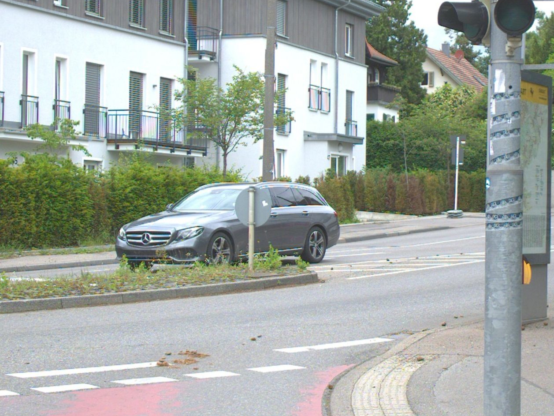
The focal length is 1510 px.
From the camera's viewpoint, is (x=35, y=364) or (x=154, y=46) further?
(x=154, y=46)

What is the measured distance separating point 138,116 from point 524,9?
137 ft

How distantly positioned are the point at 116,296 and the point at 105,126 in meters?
30.5

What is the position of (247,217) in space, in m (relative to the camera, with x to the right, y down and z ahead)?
(-0.44, 0.14, 22.69)

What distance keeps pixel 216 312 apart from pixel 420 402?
6.97 metres

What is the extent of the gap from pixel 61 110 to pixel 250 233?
70.9 feet

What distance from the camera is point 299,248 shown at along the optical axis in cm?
2615

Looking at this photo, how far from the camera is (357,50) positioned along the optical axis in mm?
67332

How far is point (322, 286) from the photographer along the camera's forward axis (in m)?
21.9

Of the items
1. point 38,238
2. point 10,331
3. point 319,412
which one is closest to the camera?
point 319,412

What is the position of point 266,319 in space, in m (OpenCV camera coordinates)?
(-0.11, 1.23, 16.74)

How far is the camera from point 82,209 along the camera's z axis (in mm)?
34462

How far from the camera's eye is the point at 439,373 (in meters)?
12.3

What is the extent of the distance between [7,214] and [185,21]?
22126 mm

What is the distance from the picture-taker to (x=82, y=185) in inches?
1355

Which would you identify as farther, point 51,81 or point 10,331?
point 51,81

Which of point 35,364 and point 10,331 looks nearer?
point 35,364

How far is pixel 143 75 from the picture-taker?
50.6 m

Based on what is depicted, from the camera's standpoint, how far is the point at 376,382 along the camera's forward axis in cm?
1186

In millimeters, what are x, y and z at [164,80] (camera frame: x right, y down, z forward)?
(-3864, -4339, 51678)

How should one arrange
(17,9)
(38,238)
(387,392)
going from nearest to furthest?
(387,392), (38,238), (17,9)

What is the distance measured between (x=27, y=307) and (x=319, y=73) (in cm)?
4654

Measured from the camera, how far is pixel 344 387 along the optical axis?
11.7 m
